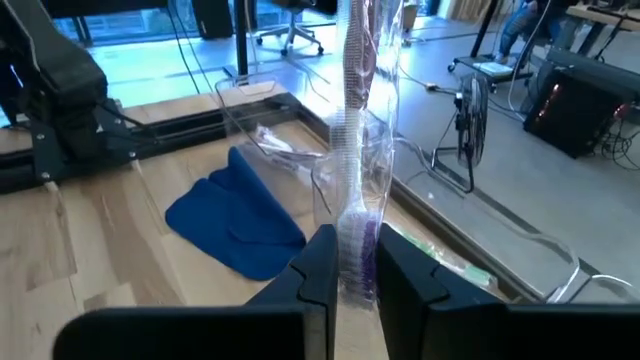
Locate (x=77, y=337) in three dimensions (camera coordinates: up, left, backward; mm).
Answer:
(-17, 27, -35)

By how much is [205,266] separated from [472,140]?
174.5 cm

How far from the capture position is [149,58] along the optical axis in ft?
9.872

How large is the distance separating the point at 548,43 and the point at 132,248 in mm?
3715

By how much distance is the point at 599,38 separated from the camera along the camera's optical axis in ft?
8.325

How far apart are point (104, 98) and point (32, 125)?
0.152m

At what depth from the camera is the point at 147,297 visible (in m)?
0.343

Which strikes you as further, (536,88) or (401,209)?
(536,88)

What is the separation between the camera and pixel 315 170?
0.510 metres

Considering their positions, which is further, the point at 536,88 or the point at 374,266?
the point at 536,88

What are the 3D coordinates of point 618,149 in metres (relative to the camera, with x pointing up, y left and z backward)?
(0.231, -2.262, -2.492)

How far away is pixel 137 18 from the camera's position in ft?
10.732

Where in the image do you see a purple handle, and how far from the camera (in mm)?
[358, 255], 97 mm

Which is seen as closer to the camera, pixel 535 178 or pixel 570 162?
pixel 535 178

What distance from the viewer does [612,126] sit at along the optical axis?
7.668 feet

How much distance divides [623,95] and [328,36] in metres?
2.812

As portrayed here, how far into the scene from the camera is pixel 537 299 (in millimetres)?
370

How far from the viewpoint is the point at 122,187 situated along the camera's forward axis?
18.27 inches
